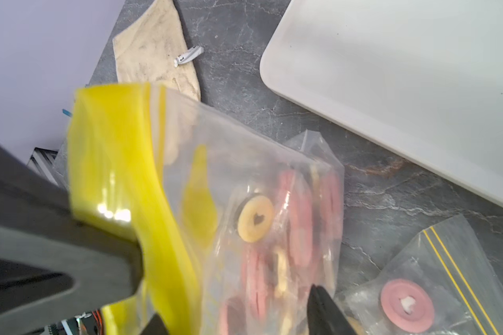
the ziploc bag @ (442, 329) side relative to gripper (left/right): Right.
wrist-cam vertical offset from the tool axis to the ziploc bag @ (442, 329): Down: 88 mm.
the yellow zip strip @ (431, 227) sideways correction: Right: 139 mm.
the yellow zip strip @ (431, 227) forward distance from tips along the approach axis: 94 mm.
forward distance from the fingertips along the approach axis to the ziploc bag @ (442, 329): 46 mm.
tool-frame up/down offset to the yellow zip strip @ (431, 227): Down: 48 mm.
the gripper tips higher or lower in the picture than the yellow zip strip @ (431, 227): Lower.
